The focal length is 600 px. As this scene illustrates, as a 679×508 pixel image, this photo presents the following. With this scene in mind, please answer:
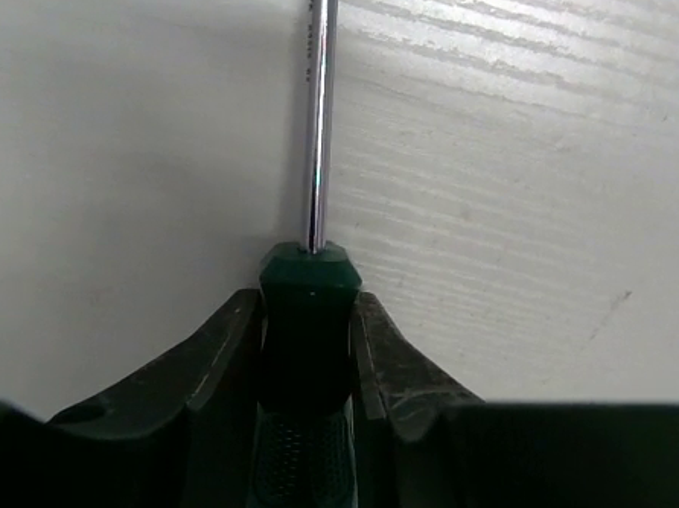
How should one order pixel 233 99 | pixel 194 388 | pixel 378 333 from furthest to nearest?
1. pixel 233 99
2. pixel 378 333
3. pixel 194 388

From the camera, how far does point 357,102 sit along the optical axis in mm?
134

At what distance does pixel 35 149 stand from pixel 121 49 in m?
0.030

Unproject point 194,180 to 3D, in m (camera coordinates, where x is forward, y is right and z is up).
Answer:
(0.137, -0.034, 0.017)

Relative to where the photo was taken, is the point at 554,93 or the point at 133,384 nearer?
the point at 133,384

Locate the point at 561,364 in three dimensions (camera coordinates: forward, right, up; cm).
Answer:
(16.3, 6.0, -3.0)

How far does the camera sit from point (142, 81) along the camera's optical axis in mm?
129

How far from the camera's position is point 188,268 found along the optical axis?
0.144 metres

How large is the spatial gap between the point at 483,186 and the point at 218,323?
70mm

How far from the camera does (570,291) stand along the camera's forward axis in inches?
6.14

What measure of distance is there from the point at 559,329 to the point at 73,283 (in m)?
0.124

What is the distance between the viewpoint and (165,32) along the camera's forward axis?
0.411 ft

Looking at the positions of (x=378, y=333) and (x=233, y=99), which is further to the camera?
(x=233, y=99)

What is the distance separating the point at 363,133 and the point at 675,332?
10.2 centimetres

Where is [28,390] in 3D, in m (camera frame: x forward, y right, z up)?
(0.152, -0.080, -0.035)

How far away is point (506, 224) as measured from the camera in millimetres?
148

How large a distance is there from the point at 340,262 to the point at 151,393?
0.058 metres

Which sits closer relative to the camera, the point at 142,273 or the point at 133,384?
the point at 133,384

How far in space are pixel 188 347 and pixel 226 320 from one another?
17mm

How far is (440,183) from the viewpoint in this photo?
143mm

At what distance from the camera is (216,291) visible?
0.483 ft

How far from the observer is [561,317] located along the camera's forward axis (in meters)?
0.158

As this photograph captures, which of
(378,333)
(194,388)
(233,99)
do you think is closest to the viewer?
(194,388)
